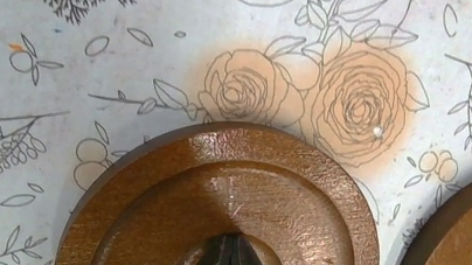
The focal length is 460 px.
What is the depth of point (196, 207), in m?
0.14
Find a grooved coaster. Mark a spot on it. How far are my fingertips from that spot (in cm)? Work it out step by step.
Where the fingertips would meet: pixel (228, 245), depth ≈ 14.9 cm
Grooved coaster: pixel (199, 182), depth ≈ 13.5 cm
Ahead = object depth - fingertip depth = 13.5 - 14.9 = -1.4 cm
Right of the fingertips ≈ -0.8 cm
Down from the fingertips ≈ -2.0 cm
Straight-line distance = sqrt(ahead^2 + right^2 + down^2) = sqrt((-1.4)^2 + (-0.8)^2 + (-2.0)^2) = 2.6 cm
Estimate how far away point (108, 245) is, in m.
0.13
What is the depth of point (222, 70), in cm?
13.6
